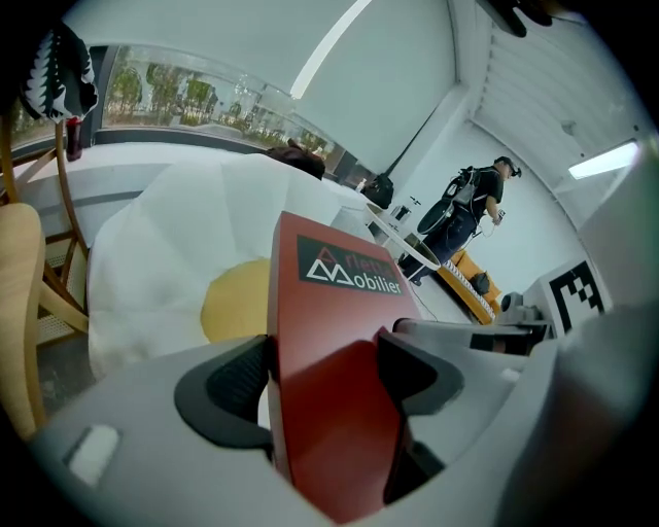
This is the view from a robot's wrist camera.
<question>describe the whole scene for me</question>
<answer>it's a wide fisheye view of a bright room with white walls, big windows with pale shades, and greenery outside. in front, a gripper with black fingers holds a red rectangular object above a white surface with a yellow round patch, and there are wooden chairs on the left. further back, someone in dark clothes and a cap stands near a small round table and an orange-yellow seat.</answer>
<question>What's the straight distance from the spot at pixel <196, 172> over to the red rectangular book at <335, 277>? Tell me briefly.</question>
<answer>Estimated: 486 mm.</answer>
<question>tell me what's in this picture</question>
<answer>a gripper is holding a red, book-like object over a white-covered surface, with a person standing in the background of a bright room.</answer>
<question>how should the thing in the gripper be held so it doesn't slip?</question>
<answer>grip it firmly and evenly on both of its flat sides, without squeezing hard enough to dent it.</answer>
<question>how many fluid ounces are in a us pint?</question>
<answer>there are 16 us fluid ounces in a us pint.</answer>
<question>How much distance separates the camera from the spot at pixel <414, 143>? Tell me briefly.</question>
<answer>Maybe 1570 mm.</answer>
<question>Along the viewing direction, how far away is the red rectangular book at <335, 277>? Tell me briefly.</question>
<answer>109 mm from the camera.</answer>
